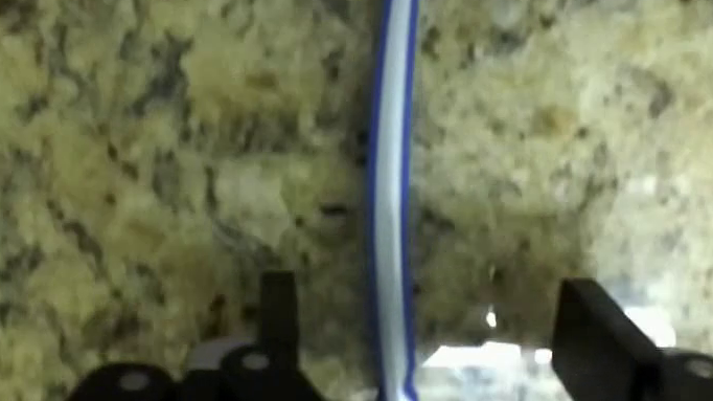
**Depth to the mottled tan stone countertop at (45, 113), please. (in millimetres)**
168 millimetres.

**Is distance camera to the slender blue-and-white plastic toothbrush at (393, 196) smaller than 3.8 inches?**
No.

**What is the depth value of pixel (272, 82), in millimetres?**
170 millimetres.

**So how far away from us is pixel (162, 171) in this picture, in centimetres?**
17.1 centimetres.

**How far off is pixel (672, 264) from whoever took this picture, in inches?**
7.1 inches.

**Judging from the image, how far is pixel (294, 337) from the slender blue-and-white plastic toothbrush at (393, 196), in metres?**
0.045 metres.

